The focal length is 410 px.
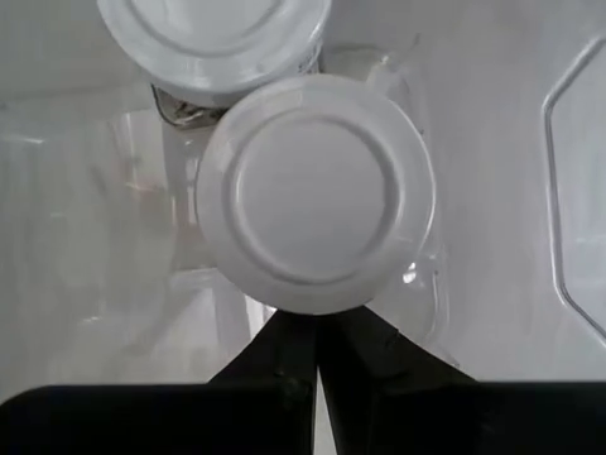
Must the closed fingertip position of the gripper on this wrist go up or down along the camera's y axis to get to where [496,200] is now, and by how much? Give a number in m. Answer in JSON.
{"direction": "up", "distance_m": 0.032}

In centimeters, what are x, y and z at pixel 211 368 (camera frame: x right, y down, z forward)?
(-4.6, 7.0, 19.9)

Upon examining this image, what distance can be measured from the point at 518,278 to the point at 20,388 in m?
0.262

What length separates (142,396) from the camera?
0.111ft

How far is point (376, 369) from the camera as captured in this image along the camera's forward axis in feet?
0.203

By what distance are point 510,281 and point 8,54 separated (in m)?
0.270

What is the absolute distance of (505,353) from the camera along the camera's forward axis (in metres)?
0.215

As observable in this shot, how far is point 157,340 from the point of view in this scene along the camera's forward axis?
198 millimetres

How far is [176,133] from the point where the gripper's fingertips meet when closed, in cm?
12.2

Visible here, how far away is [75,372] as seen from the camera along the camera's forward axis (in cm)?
20.0

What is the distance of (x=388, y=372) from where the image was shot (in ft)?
0.201

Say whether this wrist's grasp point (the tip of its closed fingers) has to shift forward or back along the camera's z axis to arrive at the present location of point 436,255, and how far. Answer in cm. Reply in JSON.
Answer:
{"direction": "forward", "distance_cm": 9.7}

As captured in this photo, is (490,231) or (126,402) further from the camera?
(490,231)

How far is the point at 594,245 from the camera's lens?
21.2 centimetres

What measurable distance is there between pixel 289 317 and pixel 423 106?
155 millimetres

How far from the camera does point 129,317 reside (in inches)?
7.82

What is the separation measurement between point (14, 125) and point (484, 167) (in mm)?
231

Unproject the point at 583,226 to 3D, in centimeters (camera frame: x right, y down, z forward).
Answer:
(14.0, 0.0, 21.1)

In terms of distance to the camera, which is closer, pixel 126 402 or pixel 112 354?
pixel 126 402

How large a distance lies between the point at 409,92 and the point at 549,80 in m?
0.068

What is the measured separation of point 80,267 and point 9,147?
6.8 cm

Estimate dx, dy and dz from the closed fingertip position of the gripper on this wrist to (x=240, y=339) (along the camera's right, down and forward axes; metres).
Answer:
(-0.035, 0.036, 0.090)

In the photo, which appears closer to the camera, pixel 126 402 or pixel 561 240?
pixel 126 402

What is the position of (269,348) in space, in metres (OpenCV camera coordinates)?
(-0.006, 0.020, 0.068)

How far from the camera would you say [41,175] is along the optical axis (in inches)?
7.62
